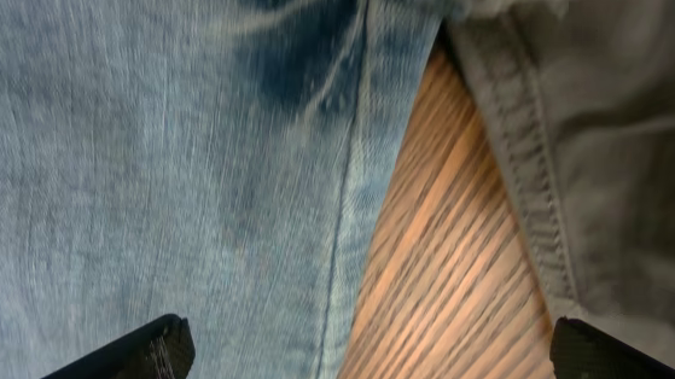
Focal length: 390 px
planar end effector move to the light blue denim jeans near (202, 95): left: 41 mm, up: 53 mm
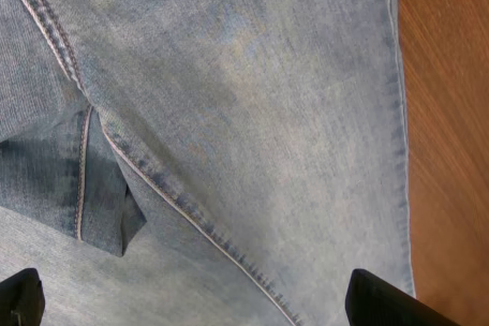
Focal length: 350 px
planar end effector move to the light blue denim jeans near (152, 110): left: 27 mm, up: 6 mm
